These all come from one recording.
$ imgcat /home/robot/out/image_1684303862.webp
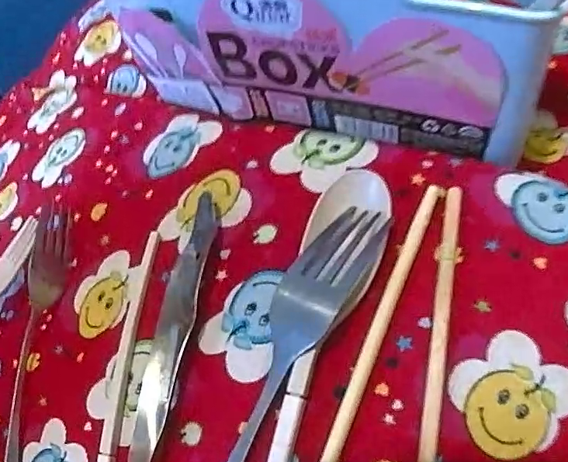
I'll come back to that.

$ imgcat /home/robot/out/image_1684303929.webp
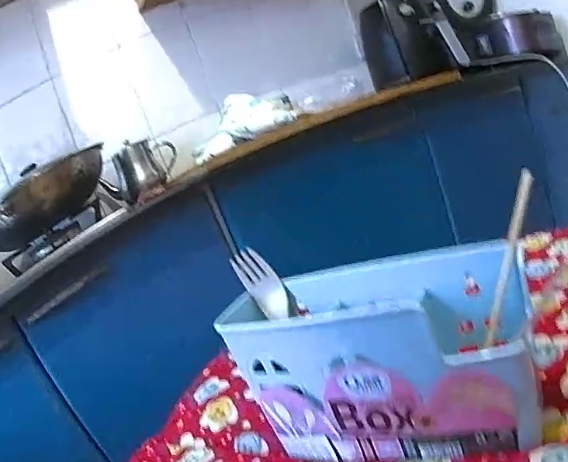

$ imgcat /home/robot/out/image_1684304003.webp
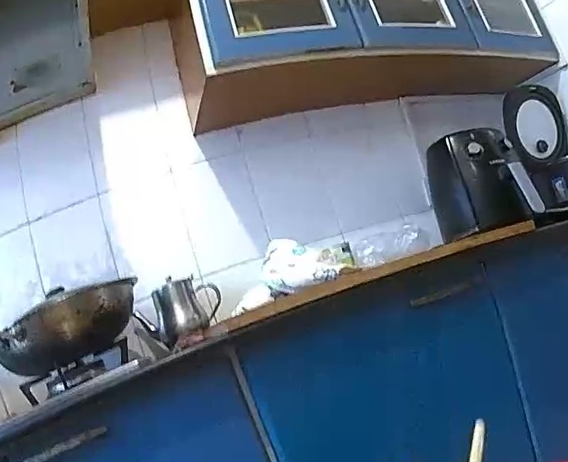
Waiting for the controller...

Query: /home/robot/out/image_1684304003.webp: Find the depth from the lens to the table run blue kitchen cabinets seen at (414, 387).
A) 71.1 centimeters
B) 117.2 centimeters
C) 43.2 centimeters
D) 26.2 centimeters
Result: A
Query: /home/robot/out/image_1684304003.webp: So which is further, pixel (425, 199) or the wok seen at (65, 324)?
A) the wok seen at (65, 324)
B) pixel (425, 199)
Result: B
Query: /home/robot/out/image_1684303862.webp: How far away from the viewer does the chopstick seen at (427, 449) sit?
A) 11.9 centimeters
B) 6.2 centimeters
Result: A
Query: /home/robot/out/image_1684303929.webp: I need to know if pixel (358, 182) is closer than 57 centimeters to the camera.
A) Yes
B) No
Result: B
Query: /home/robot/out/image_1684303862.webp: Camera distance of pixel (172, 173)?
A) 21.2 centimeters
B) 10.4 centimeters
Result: A
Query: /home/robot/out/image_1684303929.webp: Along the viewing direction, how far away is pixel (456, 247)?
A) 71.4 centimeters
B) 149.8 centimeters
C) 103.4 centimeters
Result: C
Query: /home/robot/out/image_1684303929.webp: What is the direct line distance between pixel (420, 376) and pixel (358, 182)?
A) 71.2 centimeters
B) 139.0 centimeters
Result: A
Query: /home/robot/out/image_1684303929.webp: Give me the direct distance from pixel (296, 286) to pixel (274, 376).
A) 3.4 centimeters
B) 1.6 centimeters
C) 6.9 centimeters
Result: C
